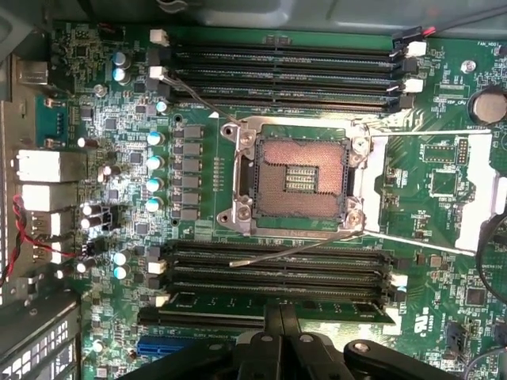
Q: A person stands in front of the camera, facing it. Which of their hands, right or left, is farther from the green motherboard near (444, 198)?
A: Right.
Q: After spinning the image half a turn, is the ram on the left-hand side?
A: Yes.
